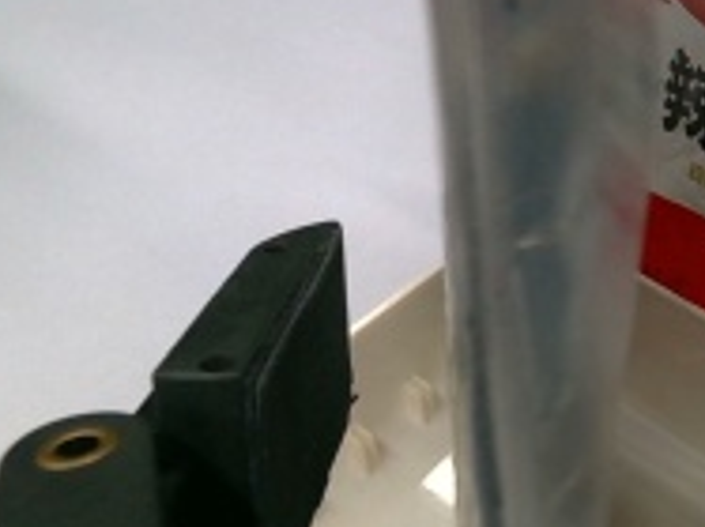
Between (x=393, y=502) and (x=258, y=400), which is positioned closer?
(x=258, y=400)

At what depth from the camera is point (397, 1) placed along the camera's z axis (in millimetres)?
497

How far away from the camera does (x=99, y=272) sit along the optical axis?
0.357 meters

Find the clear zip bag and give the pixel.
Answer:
[537, 239]

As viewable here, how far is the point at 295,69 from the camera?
45.4cm

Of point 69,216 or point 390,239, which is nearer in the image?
point 390,239

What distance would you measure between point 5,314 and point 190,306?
0.071 m

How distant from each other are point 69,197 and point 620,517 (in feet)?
0.912

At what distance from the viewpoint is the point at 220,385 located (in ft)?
0.231

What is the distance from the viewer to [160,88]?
45.4cm

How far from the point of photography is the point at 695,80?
212 mm

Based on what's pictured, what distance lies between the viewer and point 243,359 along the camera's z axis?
73mm

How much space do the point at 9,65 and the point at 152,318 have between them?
9.12 inches

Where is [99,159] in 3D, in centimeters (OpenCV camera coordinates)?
(-11.6, -5.0, 41.4)

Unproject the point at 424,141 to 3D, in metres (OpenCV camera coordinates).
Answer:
(0.035, -0.059, 0.393)

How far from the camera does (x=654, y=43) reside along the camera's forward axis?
22.3 centimetres

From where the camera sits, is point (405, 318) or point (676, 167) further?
point (405, 318)

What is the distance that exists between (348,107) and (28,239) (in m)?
0.157
